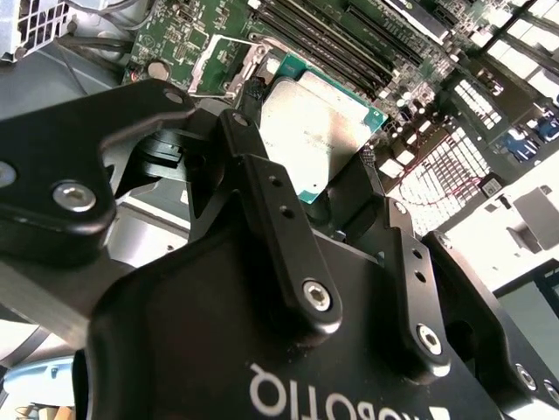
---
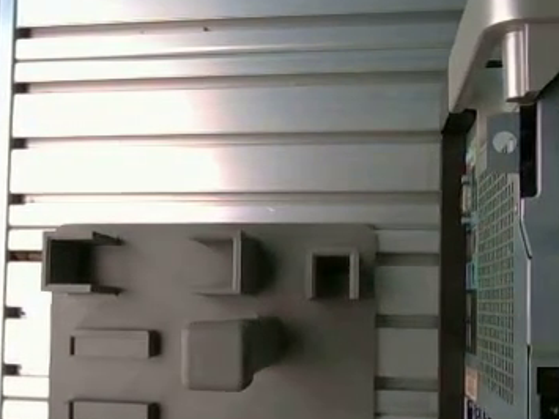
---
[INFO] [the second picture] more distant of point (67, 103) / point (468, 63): Point (67, 103).
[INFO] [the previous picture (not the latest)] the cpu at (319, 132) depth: 14.3 cm.
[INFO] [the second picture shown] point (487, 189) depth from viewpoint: 31.3 cm.
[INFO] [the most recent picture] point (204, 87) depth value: 43.7 cm.
